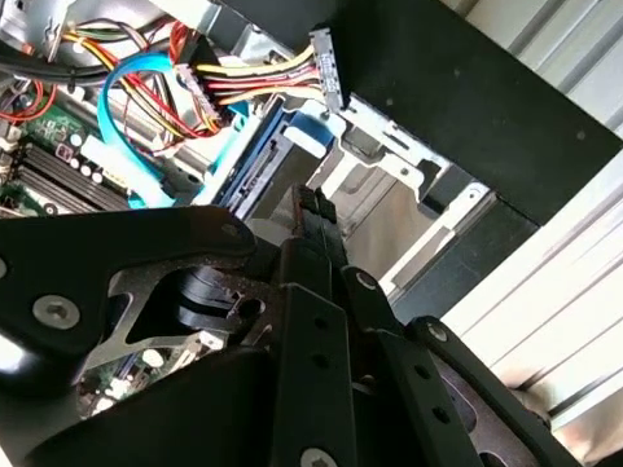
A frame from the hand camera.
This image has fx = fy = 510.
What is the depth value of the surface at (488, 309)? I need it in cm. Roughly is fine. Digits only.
41

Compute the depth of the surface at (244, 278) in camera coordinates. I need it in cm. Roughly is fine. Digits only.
11

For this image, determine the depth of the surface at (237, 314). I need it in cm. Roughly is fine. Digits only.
11

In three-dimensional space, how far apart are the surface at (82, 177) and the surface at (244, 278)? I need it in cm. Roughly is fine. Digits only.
29

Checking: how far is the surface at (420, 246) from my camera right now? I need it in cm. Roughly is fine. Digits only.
20

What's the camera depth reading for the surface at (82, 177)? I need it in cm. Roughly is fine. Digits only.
36

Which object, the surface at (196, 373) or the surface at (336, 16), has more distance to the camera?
surface at (336, 16)

